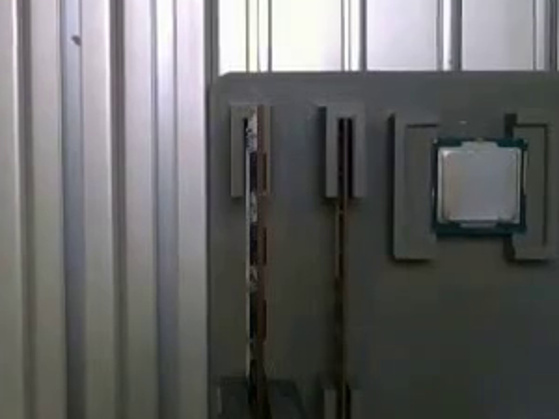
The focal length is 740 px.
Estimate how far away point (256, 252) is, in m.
0.301
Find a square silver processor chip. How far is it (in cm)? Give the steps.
Position in the image: (481, 174)
Opposite edges: (480, 140), (480, 231)
Apparent size = 231 - 140 = 91 px
True size: about 3.6 cm
Depth = focal length * true size / apparent size = 740 * 3.6 / 91 = 29.3 cm
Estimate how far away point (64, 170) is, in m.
0.310
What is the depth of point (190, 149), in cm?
30.6
